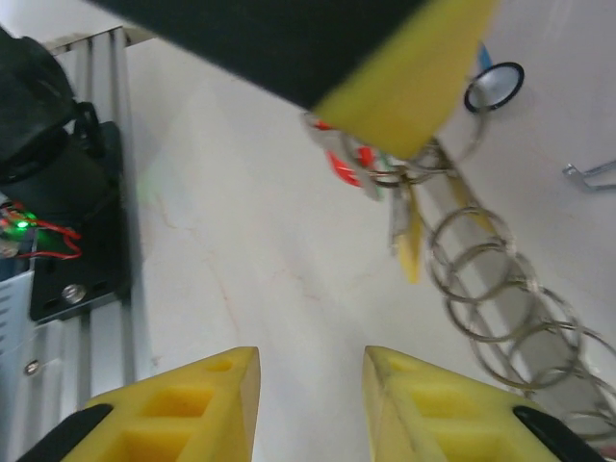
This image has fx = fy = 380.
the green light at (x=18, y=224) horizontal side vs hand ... left
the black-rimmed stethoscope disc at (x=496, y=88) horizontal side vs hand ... right
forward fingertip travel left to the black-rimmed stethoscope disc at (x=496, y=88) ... 9.7 inches
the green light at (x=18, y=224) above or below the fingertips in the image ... above
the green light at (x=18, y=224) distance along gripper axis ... 7.1 inches
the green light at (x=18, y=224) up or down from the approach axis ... down
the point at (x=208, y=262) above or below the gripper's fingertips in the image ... above
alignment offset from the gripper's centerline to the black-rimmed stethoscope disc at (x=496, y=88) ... right 5.7 inches; up 1.6 inches
